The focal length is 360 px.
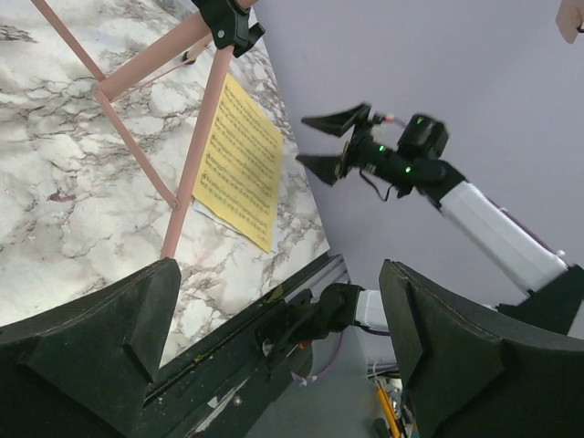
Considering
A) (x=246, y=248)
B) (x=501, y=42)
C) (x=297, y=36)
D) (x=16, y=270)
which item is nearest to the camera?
(x=16, y=270)

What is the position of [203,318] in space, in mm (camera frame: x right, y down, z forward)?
(-122, 128, 478)

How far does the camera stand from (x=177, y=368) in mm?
425

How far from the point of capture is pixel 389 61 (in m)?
0.768

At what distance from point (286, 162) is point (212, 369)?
470 millimetres

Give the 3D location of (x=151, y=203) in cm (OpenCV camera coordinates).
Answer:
(-18.1, -2.5, 45.0)

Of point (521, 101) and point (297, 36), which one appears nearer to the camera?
point (521, 101)

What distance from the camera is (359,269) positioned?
35.42 inches

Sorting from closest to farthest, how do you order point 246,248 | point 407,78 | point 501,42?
point 246,248
point 501,42
point 407,78

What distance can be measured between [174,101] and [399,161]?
14.02 inches

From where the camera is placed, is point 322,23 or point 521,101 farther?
point 322,23

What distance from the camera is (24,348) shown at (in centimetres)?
6.4

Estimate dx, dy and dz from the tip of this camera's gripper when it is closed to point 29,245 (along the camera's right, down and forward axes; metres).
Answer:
(-0.234, 0.001, 0.171)

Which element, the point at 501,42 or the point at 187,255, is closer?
the point at 187,255

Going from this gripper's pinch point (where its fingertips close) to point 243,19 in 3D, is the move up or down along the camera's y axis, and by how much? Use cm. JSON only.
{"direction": "up", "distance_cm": 18.2}

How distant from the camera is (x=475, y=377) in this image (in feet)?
0.242

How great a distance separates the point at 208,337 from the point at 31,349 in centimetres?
43.8

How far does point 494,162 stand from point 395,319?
704 millimetres

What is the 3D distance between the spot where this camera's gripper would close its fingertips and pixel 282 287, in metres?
0.521

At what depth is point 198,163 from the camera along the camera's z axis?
32.7 centimetres

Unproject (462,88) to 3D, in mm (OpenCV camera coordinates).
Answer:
(336, -271, 714)

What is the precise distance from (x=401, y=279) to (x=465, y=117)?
711 mm

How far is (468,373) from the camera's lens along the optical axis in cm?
7.7

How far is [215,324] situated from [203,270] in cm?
7.6

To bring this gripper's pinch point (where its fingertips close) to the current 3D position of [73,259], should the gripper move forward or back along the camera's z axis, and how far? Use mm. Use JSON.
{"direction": "forward", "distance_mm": 202}

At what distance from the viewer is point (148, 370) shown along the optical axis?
0.388 ft

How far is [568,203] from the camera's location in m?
0.670
